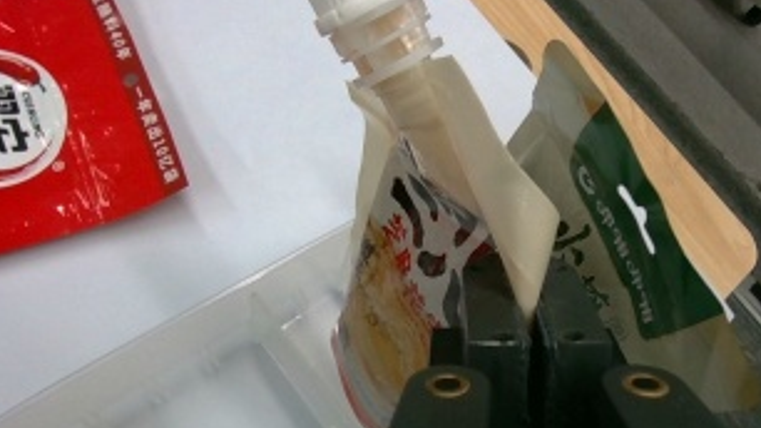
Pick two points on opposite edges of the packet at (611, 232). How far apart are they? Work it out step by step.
True span ~ 12.5 cm
Edges: (535, 102), (715, 409)
Span in the image = sqrt((715 - 535)**2 + (409 - 102)**2) = 356 px
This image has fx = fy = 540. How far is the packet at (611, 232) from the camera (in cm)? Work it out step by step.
Depth = focal length * true span / span in the image = 540 * 12.5 / 356 = 19.0 cm
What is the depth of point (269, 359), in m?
0.27
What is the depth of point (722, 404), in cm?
16.3
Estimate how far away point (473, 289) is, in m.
0.10
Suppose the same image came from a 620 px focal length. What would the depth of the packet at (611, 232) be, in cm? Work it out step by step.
Depth = focal length * true span / span in the image = 620 * 12.5 / 356 = 21.8 cm
